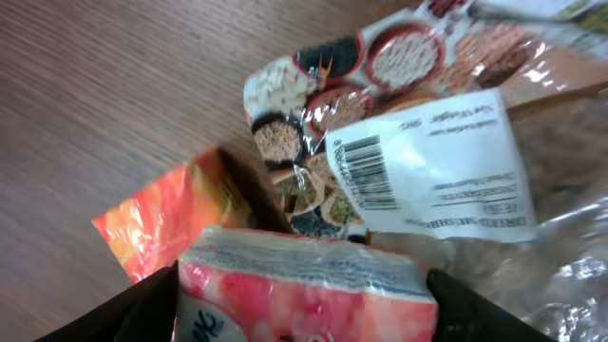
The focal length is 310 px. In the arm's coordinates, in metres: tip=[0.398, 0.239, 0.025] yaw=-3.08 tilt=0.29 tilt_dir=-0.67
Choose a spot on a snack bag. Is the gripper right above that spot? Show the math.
Snack bag: pixel (277, 288)
Going straight down, the gripper lands at: (300, 283)
Error right in the picture ≈ -0.001 m
Error up in the picture ≈ 0.010 m
Picture right, in the arm's axes = (cos(yaw), sin(yaw)) = (cos(-3.08), sin(-3.08)) = (-0.998, -0.062)
Picture up, in the arm's axes = (-sin(yaw), cos(yaw)) = (0.062, -0.998)
Move = error right * picture right + error up * picture up = -0.001 * (-0.998, -0.062) + 0.010 * (0.062, -0.998) = (0.002, -0.010) m
Goal = tip + move = (0.398, 0.239) + (0.002, -0.010) = (0.400, 0.229) m
Distance to move = sqrt(0.002^2 + (-0.010)^2) = 0.010 m
Lined up (within 0.02 m)? 0.010 < 0.02, so yes
